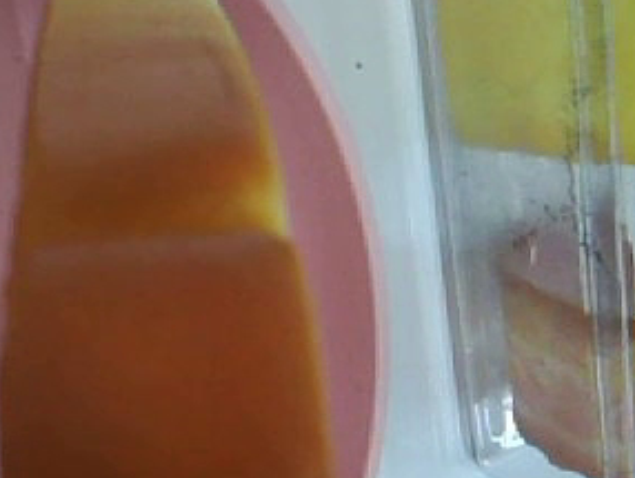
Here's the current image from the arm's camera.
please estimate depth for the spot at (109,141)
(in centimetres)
8.1 cm

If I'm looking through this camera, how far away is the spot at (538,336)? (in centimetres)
25.7 cm

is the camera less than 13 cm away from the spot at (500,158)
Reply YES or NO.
NO

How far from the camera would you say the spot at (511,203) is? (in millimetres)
251 mm

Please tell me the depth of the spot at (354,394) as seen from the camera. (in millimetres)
219 mm

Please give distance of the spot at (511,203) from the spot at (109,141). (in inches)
7.1 in

